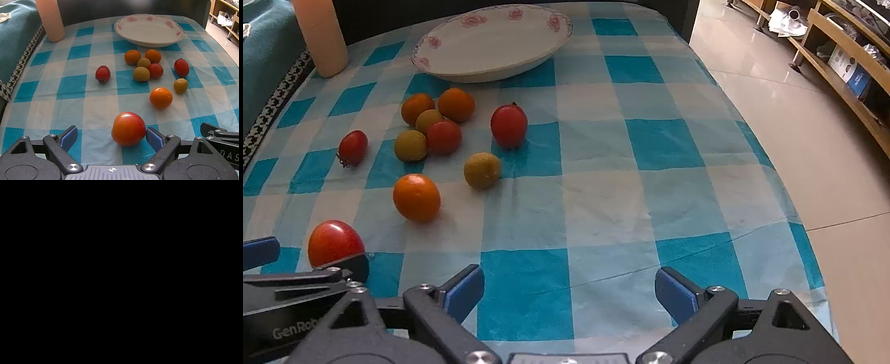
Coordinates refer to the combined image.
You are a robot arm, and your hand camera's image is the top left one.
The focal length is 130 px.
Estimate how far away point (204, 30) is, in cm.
32.7
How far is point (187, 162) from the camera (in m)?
0.058
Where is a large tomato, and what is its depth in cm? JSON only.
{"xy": [128, 128], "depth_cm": 14.1}
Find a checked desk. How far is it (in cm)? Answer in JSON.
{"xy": [81, 103], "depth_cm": 21.2}
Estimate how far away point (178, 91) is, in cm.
19.8
